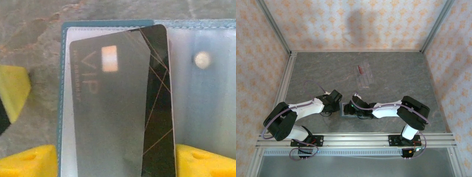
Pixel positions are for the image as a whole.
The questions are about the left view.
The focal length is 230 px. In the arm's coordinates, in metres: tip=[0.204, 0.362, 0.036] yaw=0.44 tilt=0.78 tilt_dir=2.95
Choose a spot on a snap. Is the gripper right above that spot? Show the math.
Snap: pixel (203, 59)
Spot straight below the gripper: (129, 147)
Offset right in the picture ≈ 0.029 m
Offset up in the picture ≈ 0.038 m
Picture right, in the arm's axes = (cos(yaw), sin(yaw)) = (cos(0.44), sin(0.44)) = (0.905, 0.426)
Picture up, in the arm's axes = (-sin(yaw), cos(yaw)) = (-0.426, 0.905)
Move = offset right × picture right + offset up × picture up = 0.029 × (0.905, 0.426) + 0.038 × (-0.426, 0.905) = (0.010, 0.047) m
Goal = tip + move = (0.204, 0.362) + (0.010, 0.047) = (0.214, 0.409) m
Distance to move = √(0.010² + 0.047²) = 0.048 m
Lined up (within 0.02 m)? 0.048 ≥ 0.02, so no
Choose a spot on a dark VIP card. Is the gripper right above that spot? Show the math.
Dark VIP card: pixel (116, 117)
Spot straight below the gripper: (129, 147)
Offset right in the picture ≈ -0.007 m
Offset up in the picture ≈ 0.011 m
Picture right, in the arm's axes = (cos(yaw), sin(yaw)) = (cos(0.44), sin(0.44)) = (0.905, 0.426)
Picture up, in the arm's axes = (-sin(yaw), cos(yaw)) = (-0.426, 0.905)
Move = offset right × picture right + offset up × picture up = -0.007 × (0.905, 0.426) + 0.011 × (-0.426, 0.905) = (-0.011, 0.007) m
Goal = tip + move = (0.204, 0.362) + (-0.011, 0.007) = (0.193, 0.369) m
Distance to move = √((-0.011)² + 0.007²) = 0.013 m
Lined up (within 0.02 m)? 0.013 < 0.02, so yes
